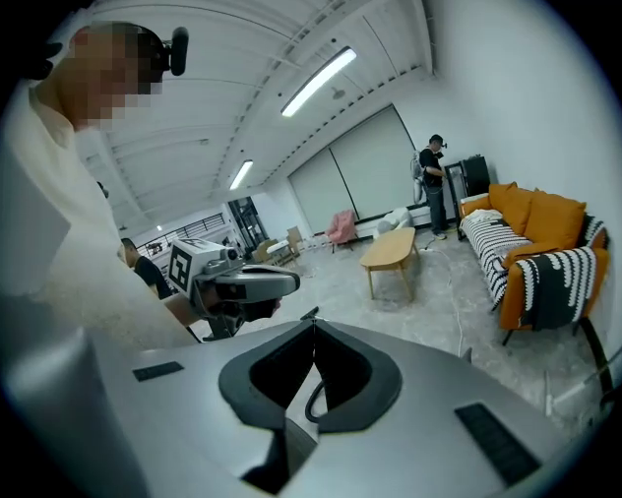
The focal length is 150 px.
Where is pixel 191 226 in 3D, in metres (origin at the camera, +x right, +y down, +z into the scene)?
(-3.855, -0.713, 4.026)

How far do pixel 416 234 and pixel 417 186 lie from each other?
0.935 m

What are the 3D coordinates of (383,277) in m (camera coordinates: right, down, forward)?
(0.939, 0.366, 1.802)

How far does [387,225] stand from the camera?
260.9 centimetres

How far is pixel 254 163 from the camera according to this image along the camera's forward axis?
3.284m

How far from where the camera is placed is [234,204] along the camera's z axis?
186.31 inches

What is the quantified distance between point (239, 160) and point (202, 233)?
284.7 centimetres

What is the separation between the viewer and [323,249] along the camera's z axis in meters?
4.210

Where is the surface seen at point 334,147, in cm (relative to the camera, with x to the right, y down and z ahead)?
(56.2, -249.7, 320.0)

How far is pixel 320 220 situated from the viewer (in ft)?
14.753

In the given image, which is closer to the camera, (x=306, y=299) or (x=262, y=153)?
(x=306, y=299)

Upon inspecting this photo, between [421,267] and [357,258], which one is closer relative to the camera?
[421,267]

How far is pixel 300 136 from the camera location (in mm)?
2993

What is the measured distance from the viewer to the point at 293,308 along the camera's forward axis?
200.2 cm

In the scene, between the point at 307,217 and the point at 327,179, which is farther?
the point at 307,217

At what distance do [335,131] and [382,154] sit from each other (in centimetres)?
120.4

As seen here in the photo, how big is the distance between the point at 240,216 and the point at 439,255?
17.821 feet

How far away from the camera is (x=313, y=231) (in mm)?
4872

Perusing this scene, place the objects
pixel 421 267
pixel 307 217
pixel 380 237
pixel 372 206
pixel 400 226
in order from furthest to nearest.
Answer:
1. pixel 307 217
2. pixel 372 206
3. pixel 400 226
4. pixel 380 237
5. pixel 421 267

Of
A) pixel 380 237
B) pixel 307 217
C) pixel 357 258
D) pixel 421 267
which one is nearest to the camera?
pixel 421 267

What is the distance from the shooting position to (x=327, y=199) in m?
4.003

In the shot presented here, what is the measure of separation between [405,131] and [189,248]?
11.984 feet

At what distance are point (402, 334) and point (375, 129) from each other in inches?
141.26
